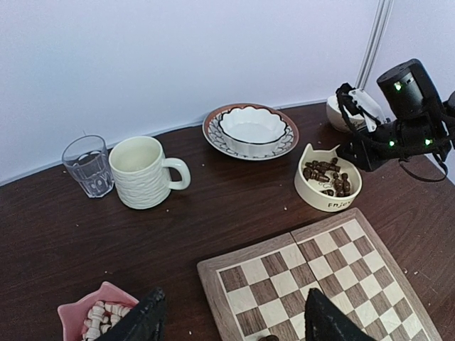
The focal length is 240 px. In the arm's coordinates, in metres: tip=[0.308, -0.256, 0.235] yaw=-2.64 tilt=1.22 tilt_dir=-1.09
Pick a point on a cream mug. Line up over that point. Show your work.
Cream mug: at (146, 172)
Spot straight below the gripper: below the picture
Error right in the picture ≈ -0.125 m
Error up in the picture ≈ 0.217 m
Picture right, in the arm's axes = (cos(yaw), sin(yaw)) = (cos(-2.64), sin(-2.64)) = (-0.877, -0.481)
Picture up, in the arm's axes = (-sin(yaw), cos(yaw)) = (0.481, -0.877)
Move = error right × picture right + error up × picture up = -0.125 × (-0.877, -0.481) + 0.217 × (0.481, -0.877) = (0.214, -0.130) m
Target = tip + move = (0.308, -0.256) + (0.214, -0.130) = (0.522, -0.386) m
Distance to move = √(0.214² + (-0.130)²) = 0.250 m
Lined up before moving (within 0.02 m)? 0.250 ≥ 0.02, so no
